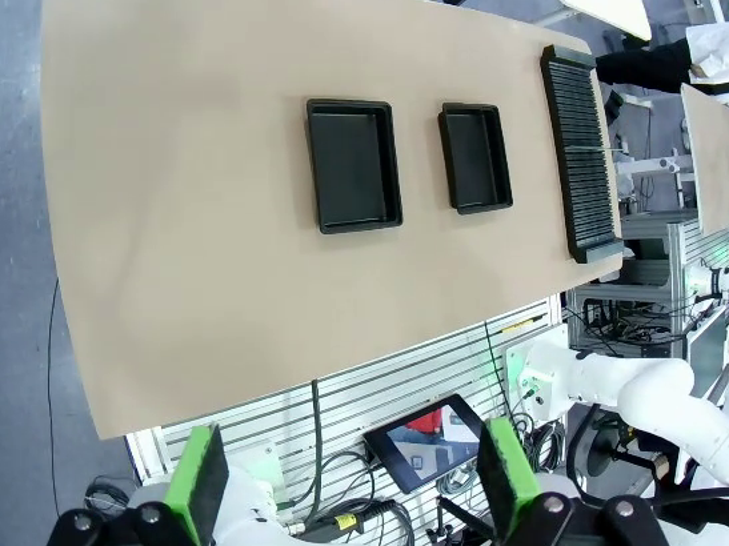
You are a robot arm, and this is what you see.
<question>How much distance separates the camera from the long black ribbed rack at pixel <579, 151>? Give it in inches.</question>
<answer>It's 38.2 inches away.</answer>
<question>Camera distance of the spot at pixel <485, 0>? Give it in inches.</question>
<answer>Depth: 82.1 inches.</answer>
<question>Need the farther of the spot at pixel <368, 466> and the spot at pixel <228, 416> from the camera.</question>
<answer>the spot at pixel <368, 466></answer>
<question>For the spot at pixel <96, 340> and the spot at pixel <576, 183>, which is farther from the camera?</question>
<answer>The spot at pixel <576, 183>, by depth.</answer>
